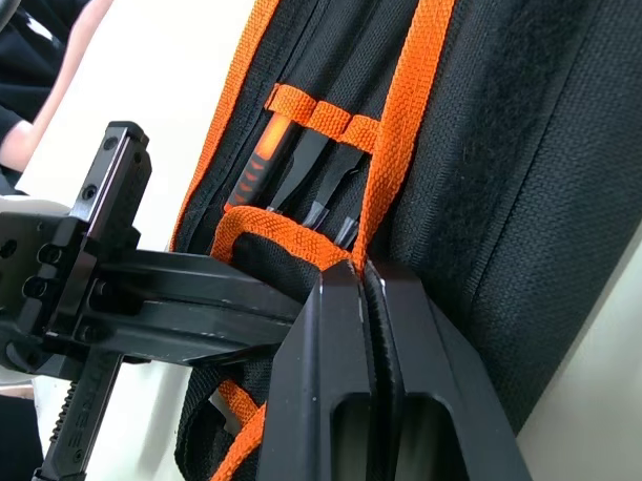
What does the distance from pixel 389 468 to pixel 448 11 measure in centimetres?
9.9

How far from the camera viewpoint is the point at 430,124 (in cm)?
9.7

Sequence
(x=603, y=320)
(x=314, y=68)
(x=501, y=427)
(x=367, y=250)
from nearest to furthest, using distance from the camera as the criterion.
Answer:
(x=501, y=427)
(x=603, y=320)
(x=367, y=250)
(x=314, y=68)

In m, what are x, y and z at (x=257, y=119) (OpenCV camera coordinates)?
(-0.022, -0.042, 0.143)

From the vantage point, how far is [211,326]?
0.111 metres

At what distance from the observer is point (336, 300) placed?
73 mm

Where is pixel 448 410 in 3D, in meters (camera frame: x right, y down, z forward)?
(0.018, 0.023, 0.057)

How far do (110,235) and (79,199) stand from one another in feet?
0.056

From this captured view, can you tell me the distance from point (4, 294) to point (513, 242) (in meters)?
0.131

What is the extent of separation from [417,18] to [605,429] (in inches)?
3.78

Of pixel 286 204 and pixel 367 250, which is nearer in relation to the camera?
pixel 367 250

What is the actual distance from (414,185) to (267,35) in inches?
3.23

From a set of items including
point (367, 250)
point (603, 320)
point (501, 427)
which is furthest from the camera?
point (367, 250)

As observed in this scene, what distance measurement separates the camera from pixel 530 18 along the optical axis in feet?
0.284

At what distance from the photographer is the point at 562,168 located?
81mm

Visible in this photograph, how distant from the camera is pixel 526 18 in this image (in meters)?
0.087

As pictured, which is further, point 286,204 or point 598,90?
point 286,204

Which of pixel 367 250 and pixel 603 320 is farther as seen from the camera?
pixel 367 250

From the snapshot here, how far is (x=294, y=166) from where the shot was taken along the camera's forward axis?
132 mm

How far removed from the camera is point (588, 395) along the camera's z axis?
76 millimetres

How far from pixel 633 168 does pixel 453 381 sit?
5.5 centimetres

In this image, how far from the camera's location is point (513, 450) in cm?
5.4

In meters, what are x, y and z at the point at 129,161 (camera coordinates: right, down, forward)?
(-0.064, -0.026, 0.136)
